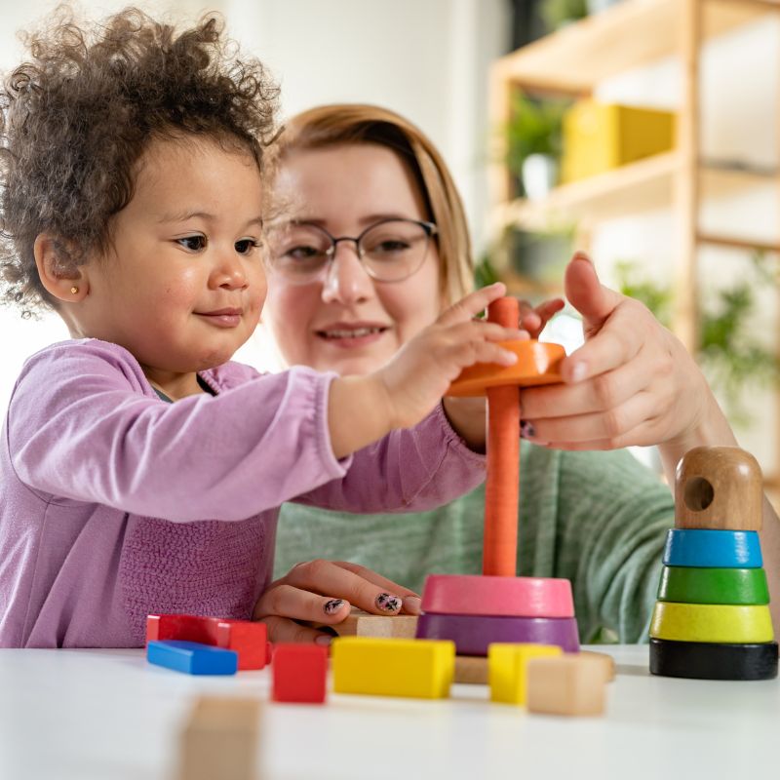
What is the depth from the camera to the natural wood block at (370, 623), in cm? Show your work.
Edges: (323, 628), (416, 632)
True span parallel to the image plane ~ 6.8 cm
Span in pixels = sqrt((416 - 323)**2 + (632 - 628)**2) = 93 px
Focal length ~ 1110 px
Distance from the camera = focal length * true span / span in pixels = 1110 * 6.8 / 93 = 81.2 cm
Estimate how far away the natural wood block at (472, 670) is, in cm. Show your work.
Edges: (454, 670), (487, 670)
True span parallel to the image plane ~ 2.0 cm
Span in pixels = 487 - 454 = 33 px
Distance from the camera = focal length * true span / span in pixels = 1110 * 2.0 / 33 = 67.3 cm
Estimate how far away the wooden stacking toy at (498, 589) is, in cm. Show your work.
Edges: (514, 341), (530, 644)
True span parallel to the image plane ~ 19.4 cm
Span in pixels = sqrt((530 - 514)**2 + (644 - 341)**2) = 303 px
Distance from the camera = focal length * true span / span in pixels = 1110 * 19.4 / 303 = 71.1 cm
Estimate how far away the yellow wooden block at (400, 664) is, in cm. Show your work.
Edges: (331, 665), (454, 671)
True span parallel to the image plane ~ 6.9 cm
Span in pixels = sqrt((454 - 331)**2 + (671 - 665)**2) = 123 px
Distance from the camera = focal length * true span / span in pixels = 1110 * 6.9 / 123 = 62.3 cm
